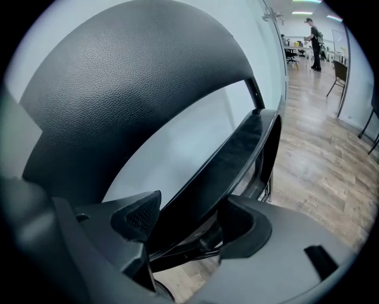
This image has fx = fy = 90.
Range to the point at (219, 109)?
223 millimetres
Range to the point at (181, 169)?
221 millimetres
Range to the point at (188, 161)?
224 millimetres
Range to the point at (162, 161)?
183 millimetres
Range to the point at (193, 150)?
221 millimetres
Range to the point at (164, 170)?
193 millimetres
